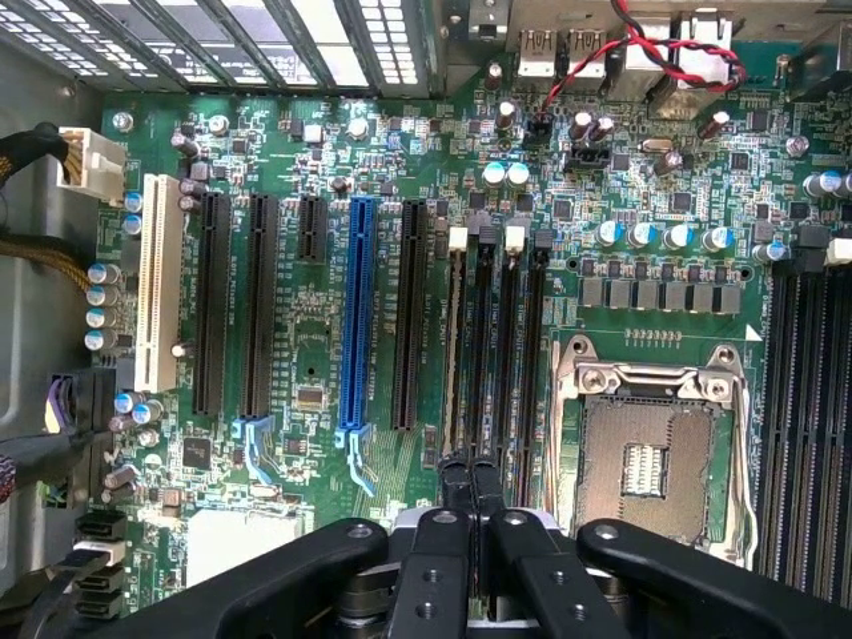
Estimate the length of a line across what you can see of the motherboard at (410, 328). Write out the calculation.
Actual span: about 26.9 cm
Edges: (94, 346), (774, 308)
Span in pixels = sqrt((774 - 94)^2 + (346 - 308)^2) = 681 px
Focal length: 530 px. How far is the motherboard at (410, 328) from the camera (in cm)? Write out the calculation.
Depth = focal length * actual span / span in pixels = 530 * 26.9 / 681 = 20.9 cm
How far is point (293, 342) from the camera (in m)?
0.21
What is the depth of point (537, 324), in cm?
20.3
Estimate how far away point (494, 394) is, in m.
0.21
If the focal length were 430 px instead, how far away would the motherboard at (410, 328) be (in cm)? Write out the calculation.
Depth = focal length * actual span / span in pixels = 430 * 26.9 / 681 = 17.0 cm
